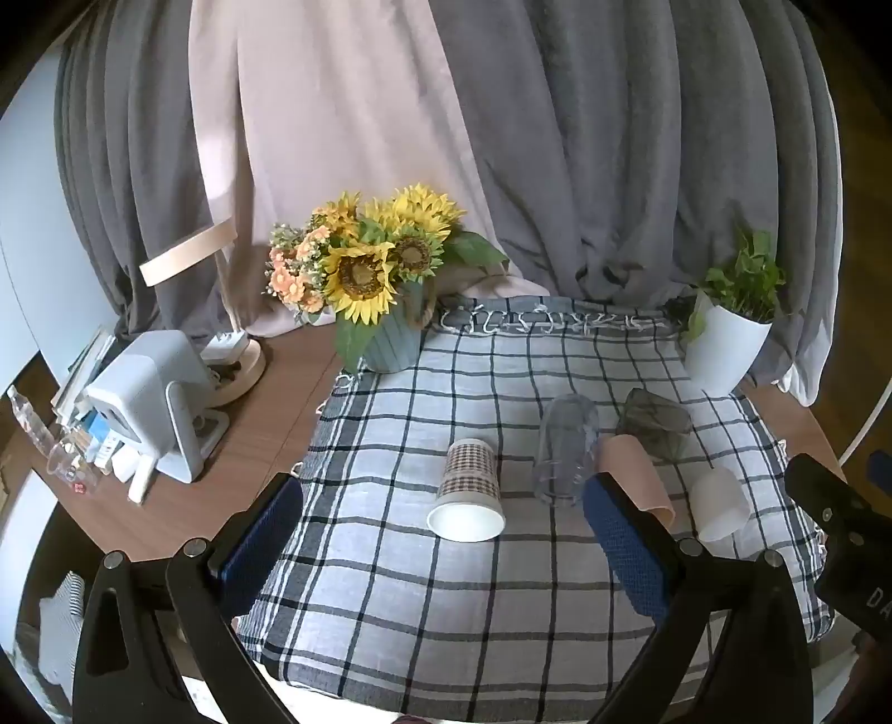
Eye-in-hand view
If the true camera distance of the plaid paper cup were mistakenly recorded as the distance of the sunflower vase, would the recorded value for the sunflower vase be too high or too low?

too low

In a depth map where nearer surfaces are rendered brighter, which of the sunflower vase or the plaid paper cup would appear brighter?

the plaid paper cup

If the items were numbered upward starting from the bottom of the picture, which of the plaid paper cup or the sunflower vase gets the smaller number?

the plaid paper cup

